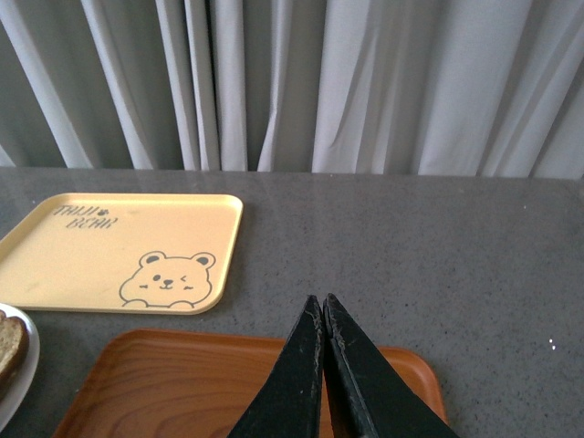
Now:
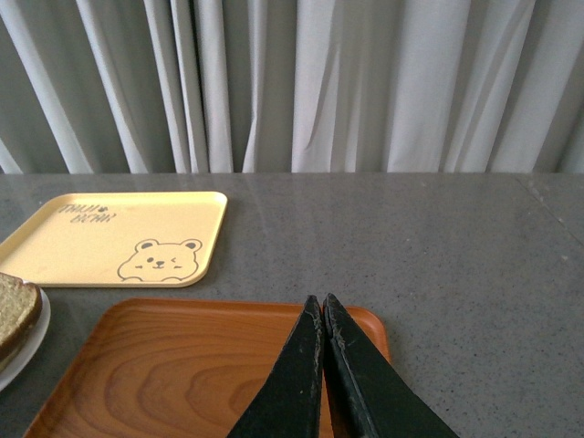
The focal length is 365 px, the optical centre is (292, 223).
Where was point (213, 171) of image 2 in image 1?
[226, 168]
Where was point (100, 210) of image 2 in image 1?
[100, 213]
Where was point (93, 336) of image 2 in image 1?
[90, 379]
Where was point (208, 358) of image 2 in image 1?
[227, 411]
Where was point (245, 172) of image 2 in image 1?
[261, 170]
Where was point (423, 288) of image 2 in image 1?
[474, 323]
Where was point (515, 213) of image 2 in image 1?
[568, 229]
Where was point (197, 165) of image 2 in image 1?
[208, 162]
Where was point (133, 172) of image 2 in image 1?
[137, 167]
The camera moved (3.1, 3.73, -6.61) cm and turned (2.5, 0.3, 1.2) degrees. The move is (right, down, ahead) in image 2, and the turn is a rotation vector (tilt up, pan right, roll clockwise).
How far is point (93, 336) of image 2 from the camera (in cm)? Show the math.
In image 1: (90, 379)
Lens distortion: small
Corrected for the turn = (90, 379) rotated by (-2.5, -0.3, -1.2) degrees = (87, 403)
Shift in y = 403 - 336 = 67 px
Pixels from centre = 403 - 223 = 180 px
Depth = (focal length * move down - pixels from centre * move ahead) / shift = (365 * 3.73 - 180 * (-6.61)) / 67 = (1361.45 - (-1189.8)) / 67 = 2551.25 / 67 = 38.1 cm
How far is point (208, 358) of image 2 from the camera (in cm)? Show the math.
In image 1: (227, 411)
Lens distortion: small
Corrected for the turn = (227, 411) rotated by (-2.5, -0.3, -1.2) degrees = (228, 433)
Shift in y = 433 - 358 = 75 px
Pixels from centre = 433 - 223 = 210 px
Depth = (focal length * move down - pixels from centre * move ahead) / shift = (365 * 3.73 - 210 * (-6.61)) / 75 = (1361.45 - (-1388.1)) / 75 = 2749.55 / 75 = 36.7 cm
